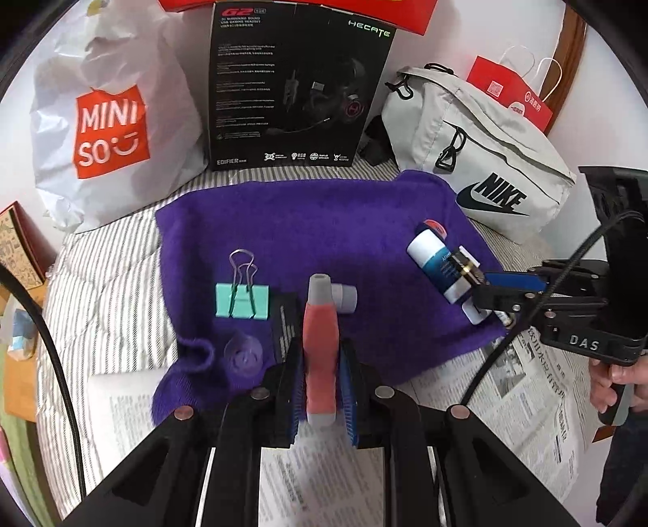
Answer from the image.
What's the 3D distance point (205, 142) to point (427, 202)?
The distance of point (205, 142) from point (427, 202) is about 0.306 m.

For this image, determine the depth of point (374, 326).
The picture puts point (374, 326) at a depth of 0.206 m.

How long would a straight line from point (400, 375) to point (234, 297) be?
The distance of point (400, 375) from point (234, 297) is about 0.145 m.

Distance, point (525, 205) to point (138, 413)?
Point (138, 413) lies at a distance from point (525, 205) of about 0.539 m.

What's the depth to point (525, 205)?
From the viewpoint of this photo, point (525, 205) is 0.285 m away.

